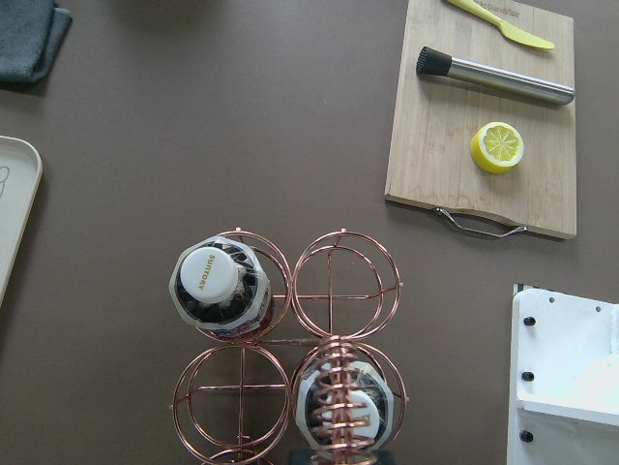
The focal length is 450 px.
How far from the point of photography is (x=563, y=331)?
0.507m

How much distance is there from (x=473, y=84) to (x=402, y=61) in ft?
0.319

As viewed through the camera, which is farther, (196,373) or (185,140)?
(185,140)

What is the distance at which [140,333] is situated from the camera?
0.451 m

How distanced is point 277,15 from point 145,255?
34.6 cm

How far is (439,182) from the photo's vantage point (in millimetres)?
535

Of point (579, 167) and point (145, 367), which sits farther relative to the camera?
point (579, 167)

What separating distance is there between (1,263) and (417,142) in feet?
1.542

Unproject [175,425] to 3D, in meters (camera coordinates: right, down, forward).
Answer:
(-0.129, 0.183, 0.432)

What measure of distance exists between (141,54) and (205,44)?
0.076 m

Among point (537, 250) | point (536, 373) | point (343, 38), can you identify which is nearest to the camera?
point (536, 373)

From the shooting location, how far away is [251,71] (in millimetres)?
550

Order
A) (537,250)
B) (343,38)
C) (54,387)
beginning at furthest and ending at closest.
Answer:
(343,38)
(537,250)
(54,387)

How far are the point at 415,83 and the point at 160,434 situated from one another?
0.493 metres

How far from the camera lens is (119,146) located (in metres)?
0.499

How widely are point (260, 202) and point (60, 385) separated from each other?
0.267 m

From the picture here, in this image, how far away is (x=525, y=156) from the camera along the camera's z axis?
0.567m

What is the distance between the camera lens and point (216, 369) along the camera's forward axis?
0.453 meters

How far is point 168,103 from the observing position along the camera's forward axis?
20.54 inches

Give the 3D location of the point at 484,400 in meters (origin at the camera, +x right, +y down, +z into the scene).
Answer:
(0.188, 0.178, 0.485)

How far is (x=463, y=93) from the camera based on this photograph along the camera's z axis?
579mm

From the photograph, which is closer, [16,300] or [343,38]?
[16,300]

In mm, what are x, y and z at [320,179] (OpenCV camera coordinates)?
(12, -65, 526)
